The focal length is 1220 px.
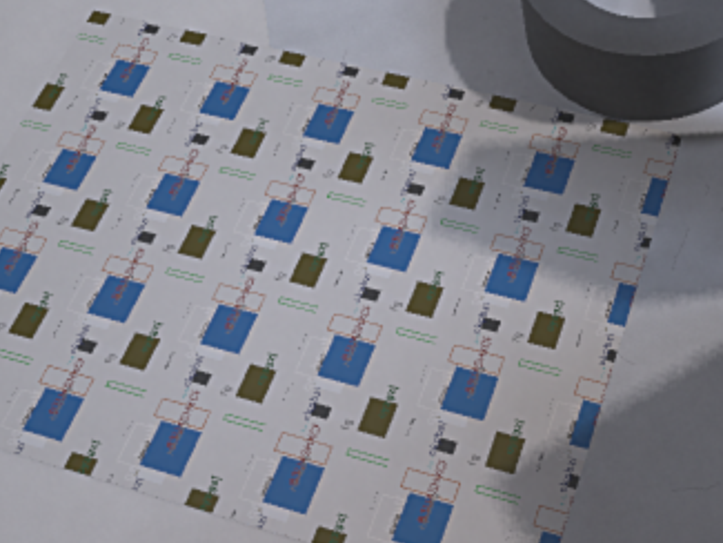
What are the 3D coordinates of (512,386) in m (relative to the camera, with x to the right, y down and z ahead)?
(0.059, 0.045, 0.480)

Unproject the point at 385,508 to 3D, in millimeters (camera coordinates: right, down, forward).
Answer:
(10, 88, 469)

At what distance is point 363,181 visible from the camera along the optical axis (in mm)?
539

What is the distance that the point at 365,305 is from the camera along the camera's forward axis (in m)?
0.51

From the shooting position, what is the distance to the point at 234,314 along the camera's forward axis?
1.711ft

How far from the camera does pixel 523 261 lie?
1.655 ft

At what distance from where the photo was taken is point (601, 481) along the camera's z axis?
45.5 cm

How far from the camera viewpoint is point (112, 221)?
55.6 cm

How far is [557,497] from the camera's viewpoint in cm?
45.6

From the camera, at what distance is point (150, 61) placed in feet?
1.96

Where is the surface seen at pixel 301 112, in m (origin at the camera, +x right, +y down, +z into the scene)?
(-0.027, -0.073, 0.564)

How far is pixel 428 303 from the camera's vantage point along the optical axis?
1.656 ft
